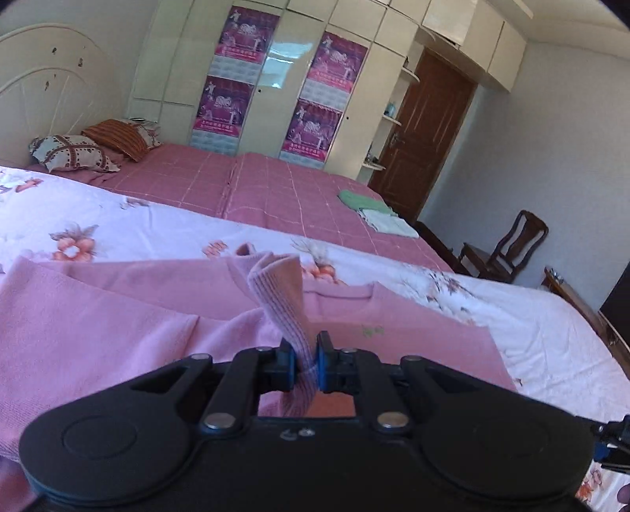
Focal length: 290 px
depth gap the surface at <441, 199> vs the surface at <179, 68>: 5.2 ft.
estimated depth of the surface at <333, 77>: 6.4 ft.
camera range to the surface at <303, 137>: 7.3 ft.
distance from camera to the surface at <289, 94>: 6.5 ft.
the surface at <378, 97>–the surface at <289, 94> distance: 2.5 ft.
